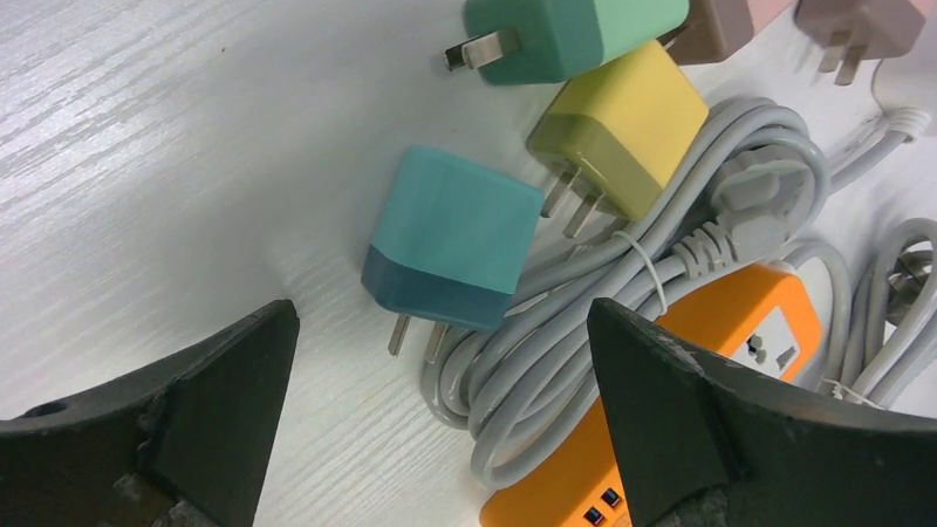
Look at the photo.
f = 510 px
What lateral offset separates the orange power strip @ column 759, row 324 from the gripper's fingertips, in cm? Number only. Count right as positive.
+12.1
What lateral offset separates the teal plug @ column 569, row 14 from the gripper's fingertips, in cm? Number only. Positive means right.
+3.1
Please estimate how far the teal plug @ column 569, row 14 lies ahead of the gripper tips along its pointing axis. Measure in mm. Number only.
38
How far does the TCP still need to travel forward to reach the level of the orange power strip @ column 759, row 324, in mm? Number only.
18
